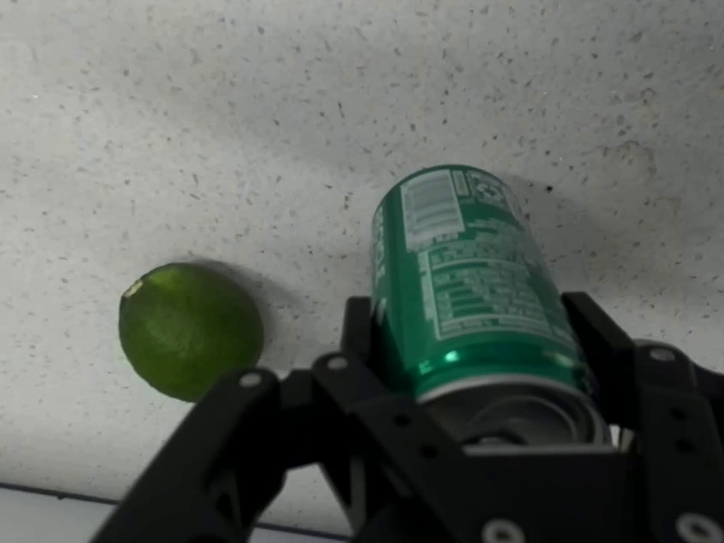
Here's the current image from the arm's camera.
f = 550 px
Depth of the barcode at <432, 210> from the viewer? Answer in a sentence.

Its depth is about 16.7 centimeters.

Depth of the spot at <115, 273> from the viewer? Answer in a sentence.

Its depth is about 26.9 centimeters.

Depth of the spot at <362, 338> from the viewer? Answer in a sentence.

Its depth is about 14.1 centimeters.

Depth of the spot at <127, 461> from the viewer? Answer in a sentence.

Its depth is about 36.7 centimeters.

